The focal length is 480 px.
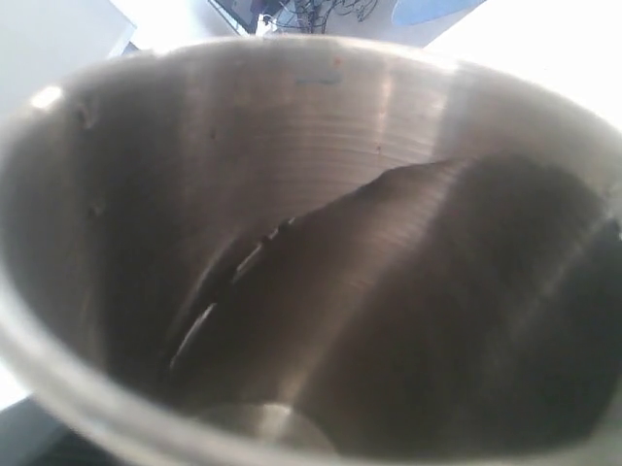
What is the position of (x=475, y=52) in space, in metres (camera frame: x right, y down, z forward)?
(0.173, -0.165, 0.501)

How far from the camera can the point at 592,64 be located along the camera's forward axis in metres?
0.385

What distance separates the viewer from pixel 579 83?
15.06 inches

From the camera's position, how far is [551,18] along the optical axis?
0.451 meters

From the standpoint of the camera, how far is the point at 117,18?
1484 millimetres

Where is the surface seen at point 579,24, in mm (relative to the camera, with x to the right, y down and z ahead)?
(236, -163, 421)

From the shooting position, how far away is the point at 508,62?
0.456 metres

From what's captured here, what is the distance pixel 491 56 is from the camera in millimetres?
481

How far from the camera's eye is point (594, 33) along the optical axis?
15.88 inches

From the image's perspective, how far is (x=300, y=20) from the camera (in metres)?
2.191

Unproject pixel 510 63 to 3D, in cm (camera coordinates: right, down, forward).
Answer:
(19.0, -13.9, 45.4)

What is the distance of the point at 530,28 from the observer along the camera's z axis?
1.526ft
